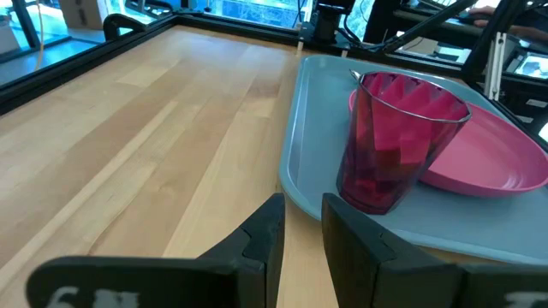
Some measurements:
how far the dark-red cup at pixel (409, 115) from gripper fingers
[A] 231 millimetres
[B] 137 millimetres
B
